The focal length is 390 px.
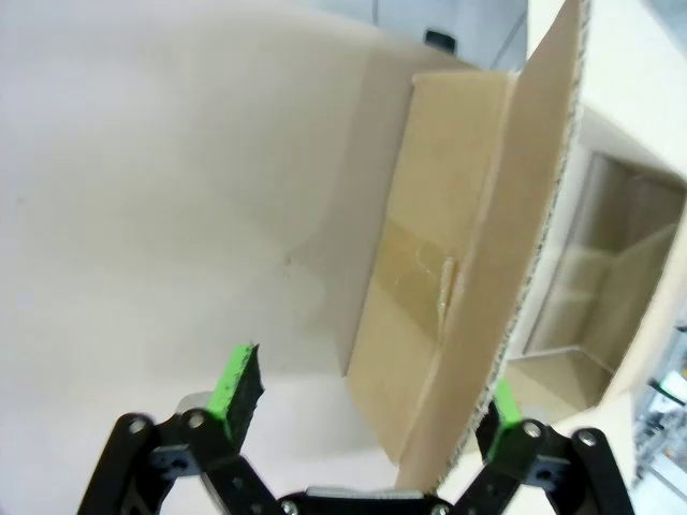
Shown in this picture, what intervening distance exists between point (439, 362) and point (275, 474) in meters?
0.248

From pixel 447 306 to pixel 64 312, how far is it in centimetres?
25.3

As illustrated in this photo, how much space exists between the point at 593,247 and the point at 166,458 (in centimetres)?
45.6

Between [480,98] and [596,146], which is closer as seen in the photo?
[480,98]

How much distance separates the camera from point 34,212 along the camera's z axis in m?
0.195

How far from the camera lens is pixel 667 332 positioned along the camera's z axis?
2.025 feet

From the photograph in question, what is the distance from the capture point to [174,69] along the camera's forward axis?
199 mm

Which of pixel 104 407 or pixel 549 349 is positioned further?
pixel 549 349

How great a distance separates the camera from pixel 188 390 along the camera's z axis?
28.0cm

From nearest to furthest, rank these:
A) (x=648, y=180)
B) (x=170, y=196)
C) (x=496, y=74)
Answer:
(x=496, y=74) < (x=170, y=196) < (x=648, y=180)

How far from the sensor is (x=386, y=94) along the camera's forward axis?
0.821ft

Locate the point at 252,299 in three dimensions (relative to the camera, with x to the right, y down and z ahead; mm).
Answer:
(-65, 26, 272)

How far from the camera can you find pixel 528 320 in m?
0.387

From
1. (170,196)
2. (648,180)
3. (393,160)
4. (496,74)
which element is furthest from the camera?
(648,180)

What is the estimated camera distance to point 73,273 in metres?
0.218

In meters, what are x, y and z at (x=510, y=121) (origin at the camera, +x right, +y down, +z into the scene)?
(0.077, -0.065, 0.161)

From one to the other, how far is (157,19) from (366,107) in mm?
150

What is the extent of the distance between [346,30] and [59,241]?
0.234 metres

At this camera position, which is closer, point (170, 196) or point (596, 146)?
point (170, 196)

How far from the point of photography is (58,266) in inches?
8.37

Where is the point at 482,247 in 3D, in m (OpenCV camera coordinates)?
(0.064, -0.007, 0.172)

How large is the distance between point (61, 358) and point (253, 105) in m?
0.231

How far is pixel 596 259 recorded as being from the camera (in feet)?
1.309
